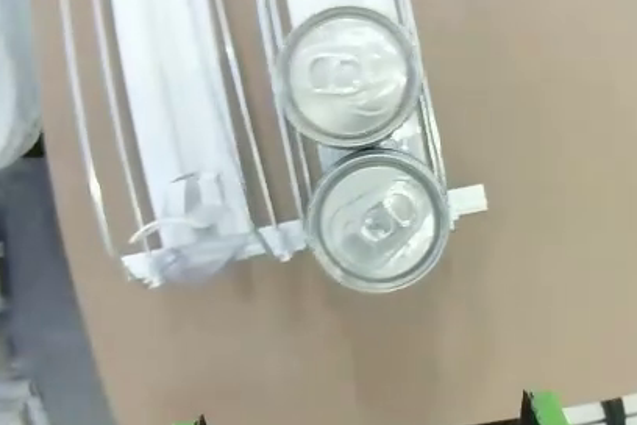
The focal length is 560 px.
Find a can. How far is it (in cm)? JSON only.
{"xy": [348, 72], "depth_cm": 20.3}
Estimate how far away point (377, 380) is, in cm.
39.1
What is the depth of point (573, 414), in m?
0.54
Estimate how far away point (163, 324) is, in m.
0.39
